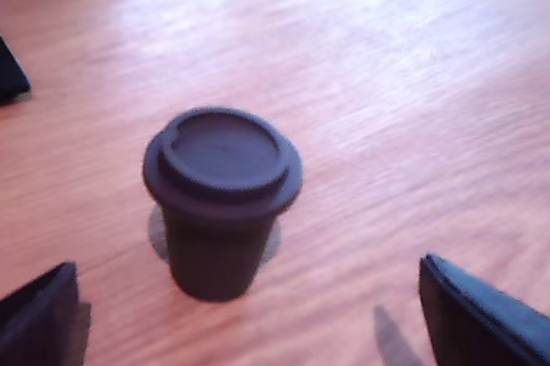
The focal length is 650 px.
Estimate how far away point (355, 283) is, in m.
0.171
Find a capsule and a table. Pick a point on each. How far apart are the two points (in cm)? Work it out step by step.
Capsule: at (222, 202), depth ≈ 13.7 cm
Table: at (446, 32), depth ≈ 29.4 cm
Difference across the image ≈ 11.9 cm
Depth difference = 29.4 − 13.7 = 15.7 cm
Straight-line distance = √(difference across the image² + depth difference²) = √(11.9² + 15.7²) = 19.7 cm
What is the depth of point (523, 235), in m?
0.190
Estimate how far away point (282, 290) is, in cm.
16.8
